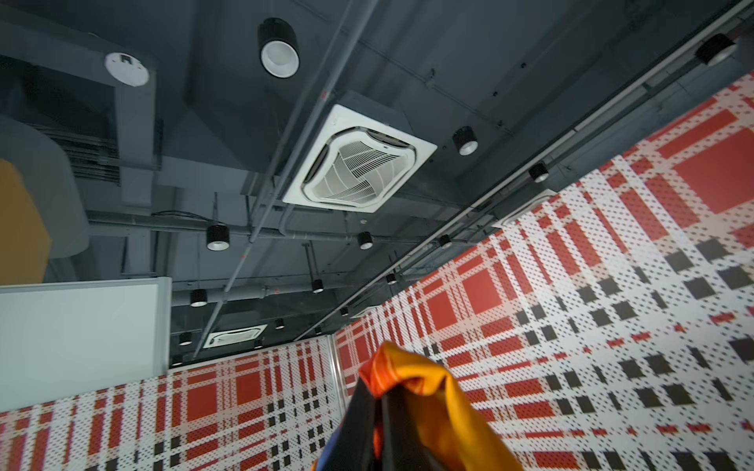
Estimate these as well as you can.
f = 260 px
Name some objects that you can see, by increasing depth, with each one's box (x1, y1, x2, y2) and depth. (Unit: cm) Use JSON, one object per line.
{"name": "black cylindrical ceiling light", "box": [258, 18, 300, 78], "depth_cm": 107.9}
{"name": "white round smoke detector", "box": [104, 52, 149, 87], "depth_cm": 121.9}
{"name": "white ceiling air conditioner", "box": [283, 91, 437, 213], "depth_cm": 186.5}
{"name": "black cylindrical ceiling light", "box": [452, 126, 478, 156], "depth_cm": 213.2}
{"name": "black cylindrical ceiling light", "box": [206, 225, 230, 251], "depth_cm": 214.5}

